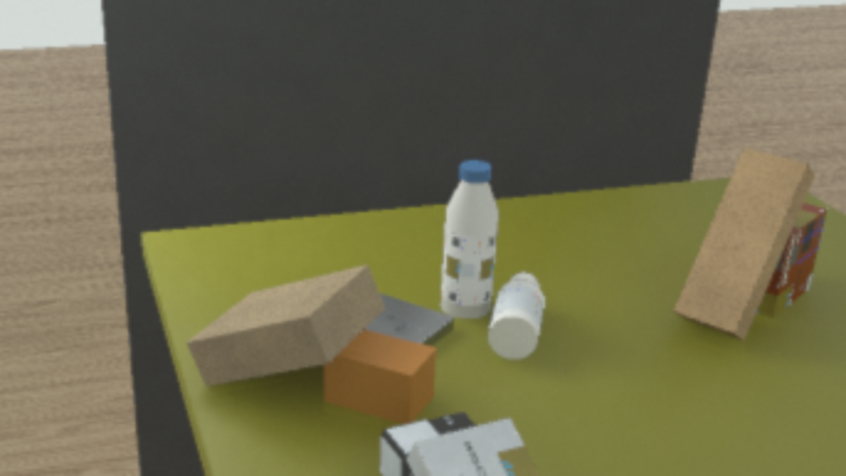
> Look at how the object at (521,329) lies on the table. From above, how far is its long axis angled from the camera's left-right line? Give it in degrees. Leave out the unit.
80
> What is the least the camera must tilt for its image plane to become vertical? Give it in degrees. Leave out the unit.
24
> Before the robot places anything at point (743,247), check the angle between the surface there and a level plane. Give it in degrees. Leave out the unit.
55
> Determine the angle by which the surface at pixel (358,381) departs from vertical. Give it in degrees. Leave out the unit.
0
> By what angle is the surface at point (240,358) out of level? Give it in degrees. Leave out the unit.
90
